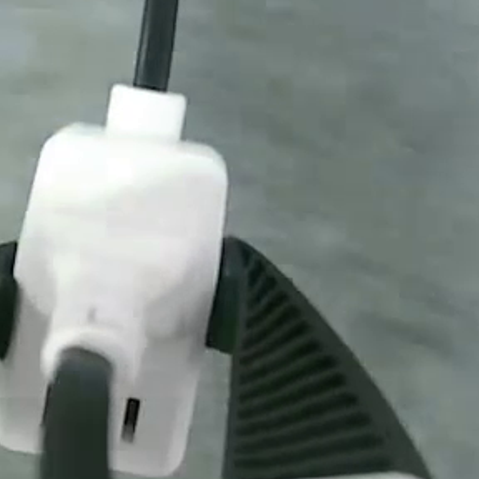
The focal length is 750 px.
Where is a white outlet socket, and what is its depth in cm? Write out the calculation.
Location: (118, 233)
Edge pixels: (15, 260), (213, 295)
Span in pixels = sqrt((213 - 15)**2 + (295 - 260)**2) = 201 px
Real span ~ 3.2 cm
Depth = focal length * real span / span in pixels = 750 * 3.2 / 201 = 11.9 cm
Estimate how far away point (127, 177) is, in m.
0.12
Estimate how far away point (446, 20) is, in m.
0.21
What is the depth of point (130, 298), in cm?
11.4
